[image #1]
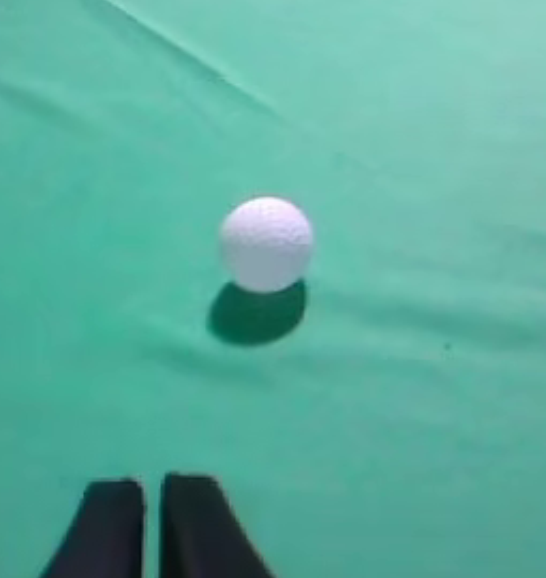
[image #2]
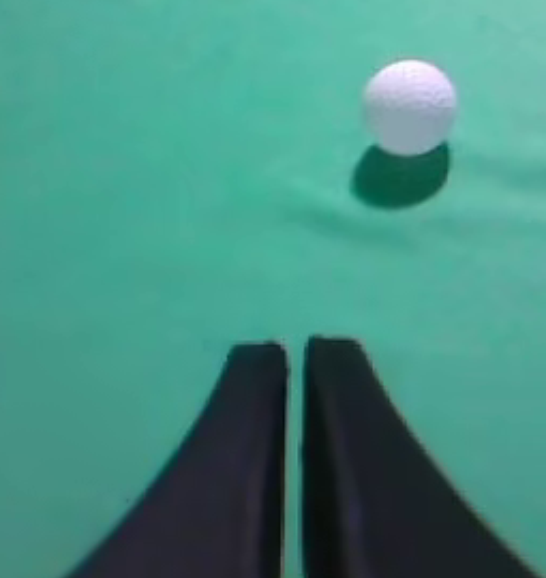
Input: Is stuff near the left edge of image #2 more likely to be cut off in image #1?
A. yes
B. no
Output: A
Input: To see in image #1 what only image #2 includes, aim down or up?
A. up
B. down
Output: B
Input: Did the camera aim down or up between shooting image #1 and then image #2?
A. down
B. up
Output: A
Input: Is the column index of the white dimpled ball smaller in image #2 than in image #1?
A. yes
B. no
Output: B
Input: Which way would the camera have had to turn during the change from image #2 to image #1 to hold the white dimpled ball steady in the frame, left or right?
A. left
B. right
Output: A
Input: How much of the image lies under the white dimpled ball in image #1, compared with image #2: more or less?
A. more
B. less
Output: B
